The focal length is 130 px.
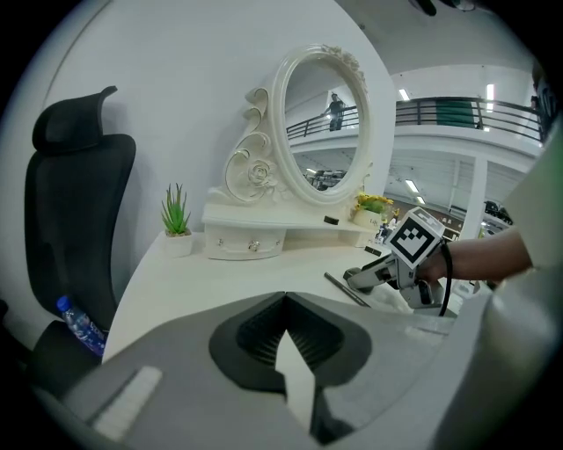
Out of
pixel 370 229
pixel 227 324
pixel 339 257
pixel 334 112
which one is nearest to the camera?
pixel 227 324

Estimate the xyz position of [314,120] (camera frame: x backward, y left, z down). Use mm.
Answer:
(-3894, -1121, -3747)

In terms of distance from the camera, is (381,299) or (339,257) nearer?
(381,299)

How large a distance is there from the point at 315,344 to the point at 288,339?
97 millimetres

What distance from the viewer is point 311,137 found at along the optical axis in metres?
3.958

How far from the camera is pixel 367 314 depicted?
0.062 meters

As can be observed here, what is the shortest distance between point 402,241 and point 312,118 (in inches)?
213.01

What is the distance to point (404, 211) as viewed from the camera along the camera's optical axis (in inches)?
164.62

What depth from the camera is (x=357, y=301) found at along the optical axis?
0.209 metres

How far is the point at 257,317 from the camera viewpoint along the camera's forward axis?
68 millimetres

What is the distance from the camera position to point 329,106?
331.9 cm

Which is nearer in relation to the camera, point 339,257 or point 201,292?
point 201,292

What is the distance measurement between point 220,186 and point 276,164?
0.541ft

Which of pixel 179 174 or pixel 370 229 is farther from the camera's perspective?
pixel 370 229

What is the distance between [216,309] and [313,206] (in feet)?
1.495

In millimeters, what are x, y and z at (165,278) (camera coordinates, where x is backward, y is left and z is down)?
(-162, 184, 81)

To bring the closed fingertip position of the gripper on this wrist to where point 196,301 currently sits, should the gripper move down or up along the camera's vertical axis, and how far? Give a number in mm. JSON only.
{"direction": "down", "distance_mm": 48}

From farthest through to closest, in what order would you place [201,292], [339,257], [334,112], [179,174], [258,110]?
1. [334,112]
2. [339,257]
3. [179,174]
4. [258,110]
5. [201,292]

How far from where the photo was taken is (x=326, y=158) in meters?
3.641

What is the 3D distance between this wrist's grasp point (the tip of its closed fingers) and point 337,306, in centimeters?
4.3

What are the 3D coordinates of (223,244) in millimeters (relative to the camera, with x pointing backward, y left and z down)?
(-241, 114, 35)

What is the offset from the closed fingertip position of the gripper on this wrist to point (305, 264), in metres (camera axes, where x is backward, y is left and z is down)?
(-0.206, -0.048, 0.041)

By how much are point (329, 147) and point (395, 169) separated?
218.1 centimetres

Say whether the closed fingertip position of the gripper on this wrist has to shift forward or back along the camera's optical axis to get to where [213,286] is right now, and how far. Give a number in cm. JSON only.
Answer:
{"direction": "forward", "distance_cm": 7.2}

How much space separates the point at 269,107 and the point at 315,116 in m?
4.964

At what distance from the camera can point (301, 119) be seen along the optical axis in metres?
4.167

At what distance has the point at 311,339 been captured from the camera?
7.1 centimetres
